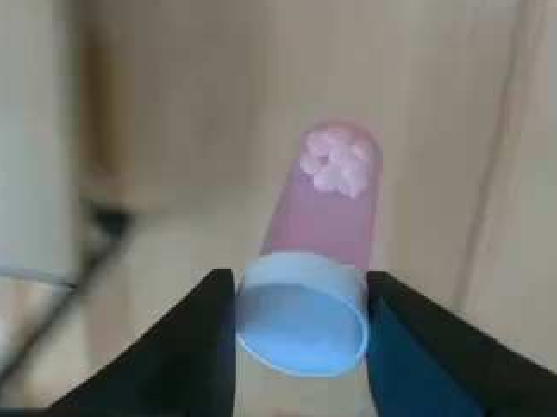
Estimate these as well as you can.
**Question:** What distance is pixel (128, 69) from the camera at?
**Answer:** About 20.1 cm from the camera.

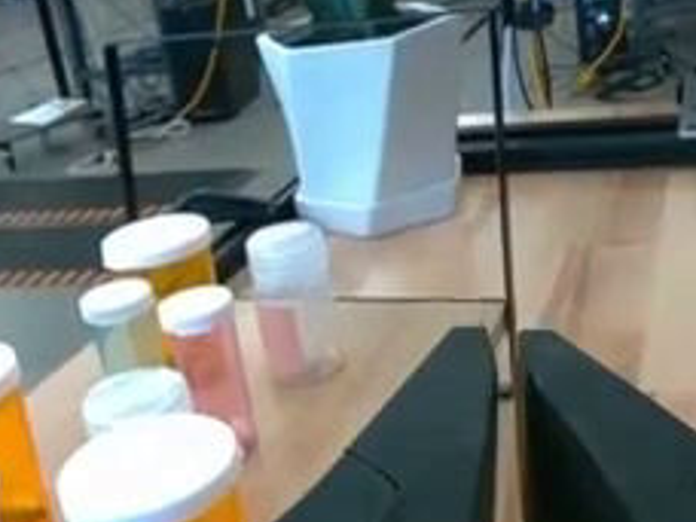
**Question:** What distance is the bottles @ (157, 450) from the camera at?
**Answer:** About 26.1 cm from the camera.

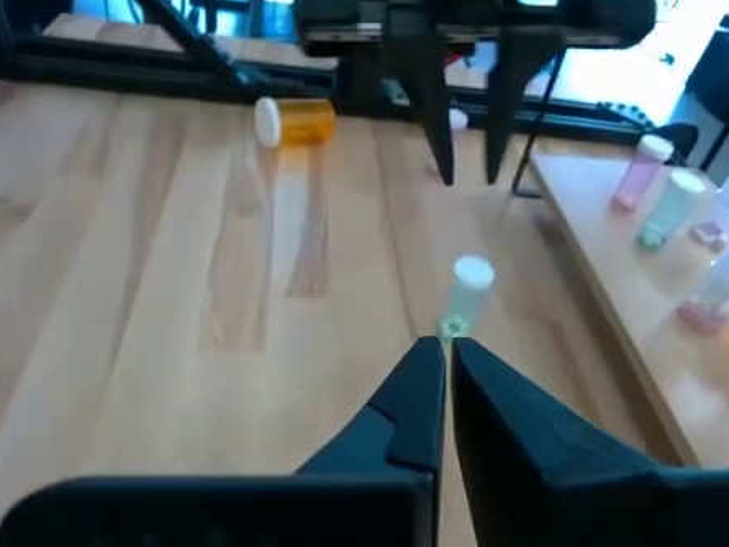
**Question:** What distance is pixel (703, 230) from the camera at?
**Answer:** About 43.1 cm from the camera.

